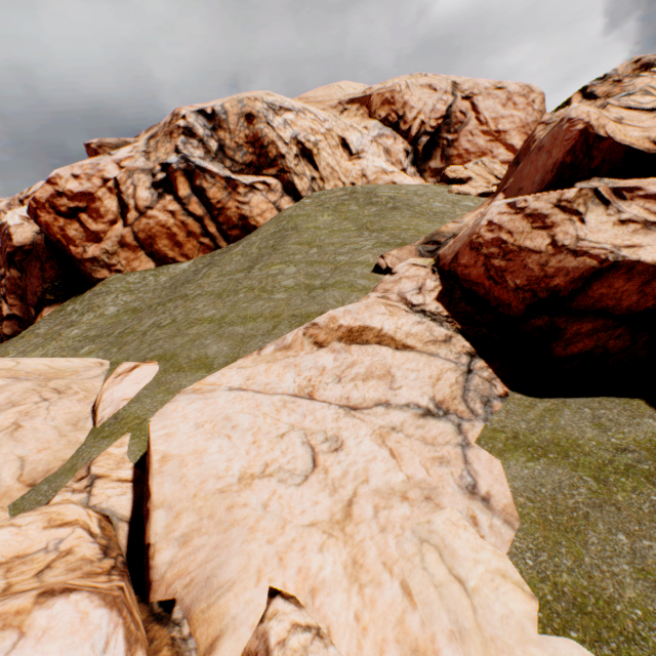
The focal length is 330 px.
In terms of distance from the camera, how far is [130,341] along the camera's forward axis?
56.7ft

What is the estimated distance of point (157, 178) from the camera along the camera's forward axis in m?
30.7

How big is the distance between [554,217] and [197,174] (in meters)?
30.2

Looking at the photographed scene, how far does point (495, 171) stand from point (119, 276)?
139ft

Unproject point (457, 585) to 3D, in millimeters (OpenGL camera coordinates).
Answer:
(1892, -3761, -4785)

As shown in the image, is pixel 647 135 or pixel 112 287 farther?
pixel 112 287

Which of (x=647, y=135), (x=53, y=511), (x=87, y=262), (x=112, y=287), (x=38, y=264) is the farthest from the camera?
(x=38, y=264)

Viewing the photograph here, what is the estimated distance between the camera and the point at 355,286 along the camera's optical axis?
582 inches

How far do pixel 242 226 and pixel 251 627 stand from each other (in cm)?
3206

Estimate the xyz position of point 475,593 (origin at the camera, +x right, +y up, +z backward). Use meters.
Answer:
(2.12, -3.83, -4.72)

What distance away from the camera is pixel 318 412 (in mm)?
7824

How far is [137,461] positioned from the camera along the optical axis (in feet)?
26.5

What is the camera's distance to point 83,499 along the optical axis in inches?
264

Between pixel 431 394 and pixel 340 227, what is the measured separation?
1835 centimetres

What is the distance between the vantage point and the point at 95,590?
3412mm

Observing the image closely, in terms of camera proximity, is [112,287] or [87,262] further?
[87,262]

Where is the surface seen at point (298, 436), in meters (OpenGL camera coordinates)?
(-0.64, -2.36, -7.15)

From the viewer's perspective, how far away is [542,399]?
8141 mm

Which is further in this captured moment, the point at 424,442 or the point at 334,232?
the point at 334,232

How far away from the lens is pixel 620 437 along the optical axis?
21.4 feet

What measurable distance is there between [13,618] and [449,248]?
12296 millimetres

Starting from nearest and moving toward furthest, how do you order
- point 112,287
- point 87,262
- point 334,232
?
point 334,232, point 112,287, point 87,262

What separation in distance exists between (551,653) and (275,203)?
1353 inches
